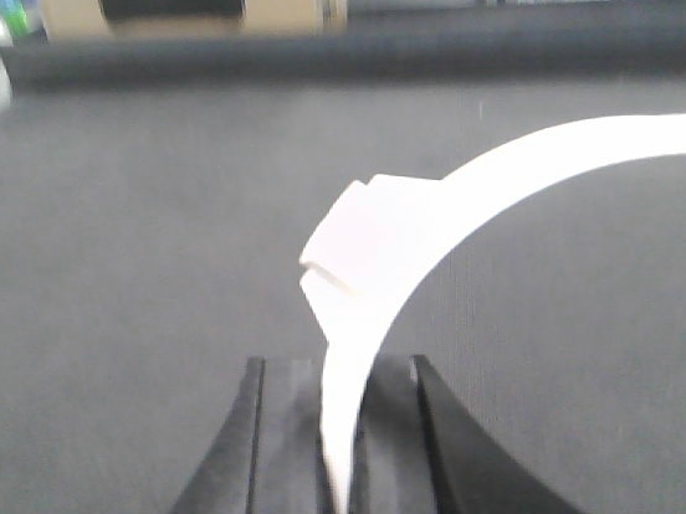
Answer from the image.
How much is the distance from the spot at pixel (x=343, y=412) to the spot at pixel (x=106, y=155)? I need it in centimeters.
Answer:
82.4
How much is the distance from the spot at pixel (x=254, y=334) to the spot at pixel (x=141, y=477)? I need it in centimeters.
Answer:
14.4
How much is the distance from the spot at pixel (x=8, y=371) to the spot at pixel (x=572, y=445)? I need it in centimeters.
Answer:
43.0
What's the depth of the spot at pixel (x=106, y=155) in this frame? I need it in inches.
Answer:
32.8
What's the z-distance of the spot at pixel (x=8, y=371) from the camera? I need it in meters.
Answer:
0.503
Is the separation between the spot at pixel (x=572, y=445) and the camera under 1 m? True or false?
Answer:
True
